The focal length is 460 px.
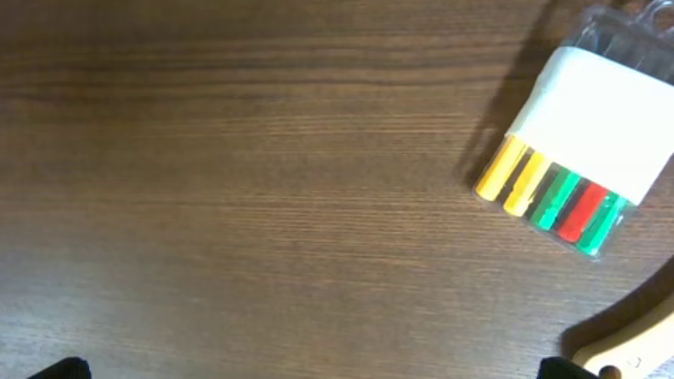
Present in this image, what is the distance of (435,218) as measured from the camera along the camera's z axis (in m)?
0.272

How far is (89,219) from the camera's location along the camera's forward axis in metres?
0.311

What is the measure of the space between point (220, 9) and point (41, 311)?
0.822ft

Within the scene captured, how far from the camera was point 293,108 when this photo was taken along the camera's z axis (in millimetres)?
286

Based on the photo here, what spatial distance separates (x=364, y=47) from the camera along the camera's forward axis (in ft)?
0.917

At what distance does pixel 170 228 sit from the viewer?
0.301 m

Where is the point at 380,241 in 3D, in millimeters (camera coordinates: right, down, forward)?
(26, 31, 277)

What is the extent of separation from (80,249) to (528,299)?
295 mm

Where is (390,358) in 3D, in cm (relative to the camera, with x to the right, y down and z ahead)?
(3.2, 10.3, 27.5)

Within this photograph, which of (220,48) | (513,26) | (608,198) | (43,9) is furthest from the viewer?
(43,9)

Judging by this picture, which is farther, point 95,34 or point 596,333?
point 95,34

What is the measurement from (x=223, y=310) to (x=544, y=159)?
211mm

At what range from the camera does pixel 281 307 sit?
0.943 feet

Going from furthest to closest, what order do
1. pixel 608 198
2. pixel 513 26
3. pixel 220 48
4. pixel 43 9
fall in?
1. pixel 43 9
2. pixel 220 48
3. pixel 513 26
4. pixel 608 198

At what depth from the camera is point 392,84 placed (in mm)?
276

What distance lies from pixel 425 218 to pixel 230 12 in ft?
0.584

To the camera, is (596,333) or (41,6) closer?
(596,333)

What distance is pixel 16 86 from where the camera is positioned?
0.322 metres

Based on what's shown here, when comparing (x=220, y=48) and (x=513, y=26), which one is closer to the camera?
(x=513, y=26)

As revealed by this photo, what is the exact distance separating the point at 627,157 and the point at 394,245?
0.126 meters

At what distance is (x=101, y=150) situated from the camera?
0.310 meters

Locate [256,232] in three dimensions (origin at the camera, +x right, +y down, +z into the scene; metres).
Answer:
(-0.051, 0.028, 0.290)

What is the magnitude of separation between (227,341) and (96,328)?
0.327 ft
